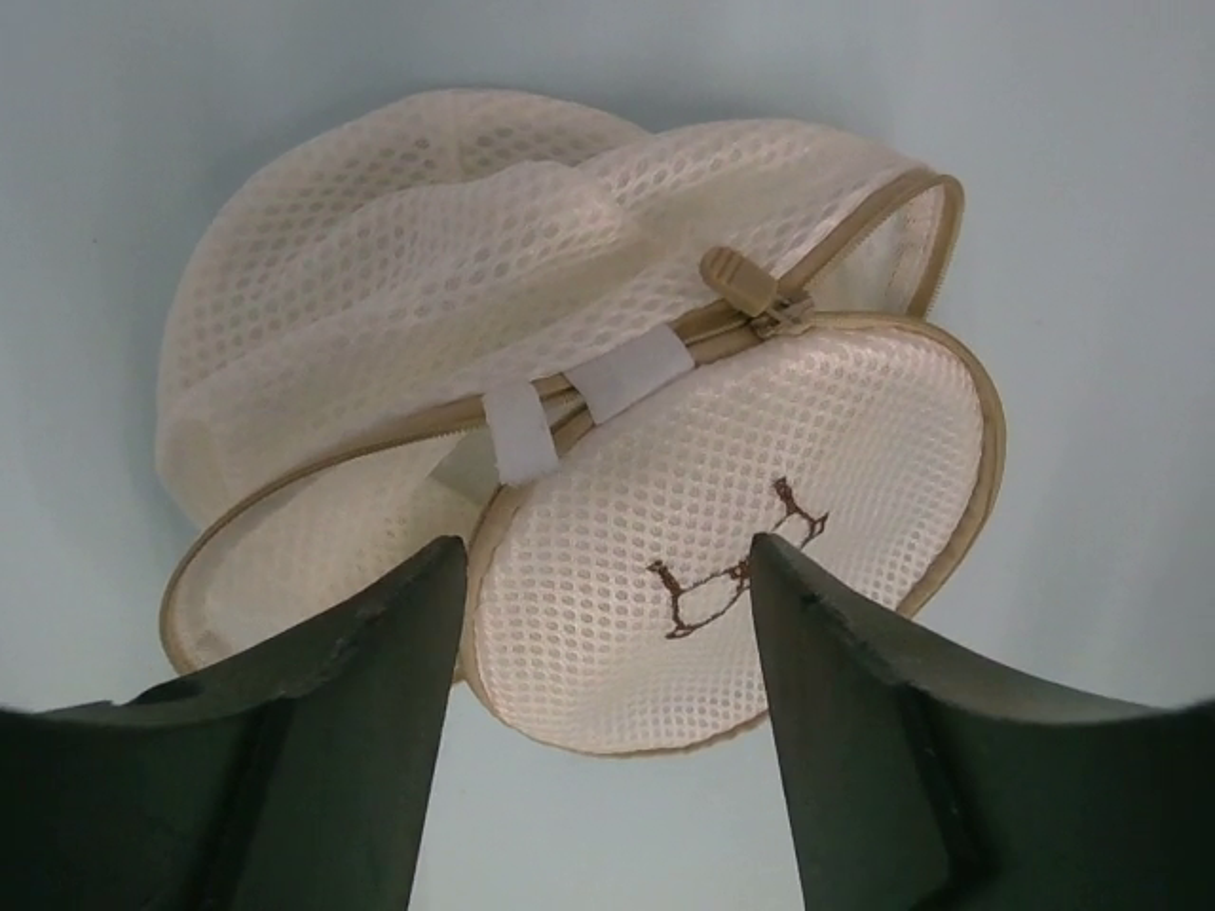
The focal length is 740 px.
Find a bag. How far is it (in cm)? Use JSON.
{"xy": [669, 327], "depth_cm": 15.4}
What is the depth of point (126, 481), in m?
0.183
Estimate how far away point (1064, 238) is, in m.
0.202
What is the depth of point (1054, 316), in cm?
21.0
